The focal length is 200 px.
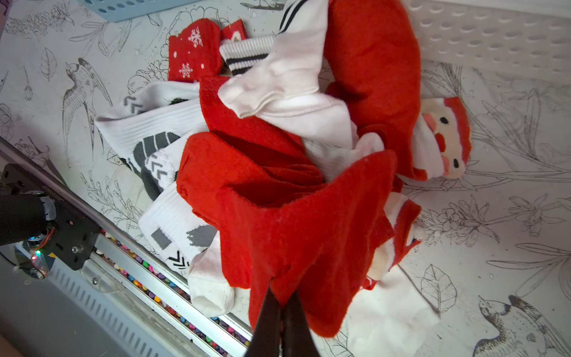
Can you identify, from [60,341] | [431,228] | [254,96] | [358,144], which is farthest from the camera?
[60,341]

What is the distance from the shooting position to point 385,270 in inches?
7.25

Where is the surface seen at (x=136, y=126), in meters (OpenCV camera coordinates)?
(-0.155, -0.048, 0.215)

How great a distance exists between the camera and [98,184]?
0.30 metres

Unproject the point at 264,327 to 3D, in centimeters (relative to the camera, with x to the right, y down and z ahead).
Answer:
(-0.5, 4.7, 6.6)

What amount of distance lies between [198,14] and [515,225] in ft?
1.39

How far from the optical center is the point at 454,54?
0.624ft

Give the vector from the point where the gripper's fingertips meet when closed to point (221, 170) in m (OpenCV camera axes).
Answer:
(-0.053, -0.055, 0.084)

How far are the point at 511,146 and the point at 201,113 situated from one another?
316mm

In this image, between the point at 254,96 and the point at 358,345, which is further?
the point at 358,345

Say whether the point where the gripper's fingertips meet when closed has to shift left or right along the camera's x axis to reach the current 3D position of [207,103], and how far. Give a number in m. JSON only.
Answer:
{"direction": "left", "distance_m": 0.071}

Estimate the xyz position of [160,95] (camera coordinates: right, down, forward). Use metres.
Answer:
(-0.137, -0.084, 0.229)

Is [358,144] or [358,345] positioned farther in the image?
[358,345]

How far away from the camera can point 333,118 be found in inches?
6.17

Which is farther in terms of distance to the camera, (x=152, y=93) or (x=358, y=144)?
(x=152, y=93)

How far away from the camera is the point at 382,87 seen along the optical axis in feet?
0.57

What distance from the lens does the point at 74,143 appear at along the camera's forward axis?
1.010 ft

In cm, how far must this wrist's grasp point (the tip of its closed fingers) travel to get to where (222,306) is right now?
18.1

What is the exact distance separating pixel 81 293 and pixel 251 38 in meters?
0.41

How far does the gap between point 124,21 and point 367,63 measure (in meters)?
0.34

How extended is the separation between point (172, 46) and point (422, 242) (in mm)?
358

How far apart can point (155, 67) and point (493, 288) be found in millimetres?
463

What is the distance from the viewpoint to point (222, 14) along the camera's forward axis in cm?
25.8

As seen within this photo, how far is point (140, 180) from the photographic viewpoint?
28.3cm

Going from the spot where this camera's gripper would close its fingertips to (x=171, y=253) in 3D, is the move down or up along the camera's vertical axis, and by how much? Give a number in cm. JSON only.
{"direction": "down", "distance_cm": 3.7}

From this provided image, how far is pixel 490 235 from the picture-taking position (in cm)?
19.9

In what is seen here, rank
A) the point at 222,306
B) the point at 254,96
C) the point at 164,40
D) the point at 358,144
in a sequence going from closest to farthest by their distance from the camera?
the point at 254,96 < the point at 358,144 < the point at 222,306 < the point at 164,40
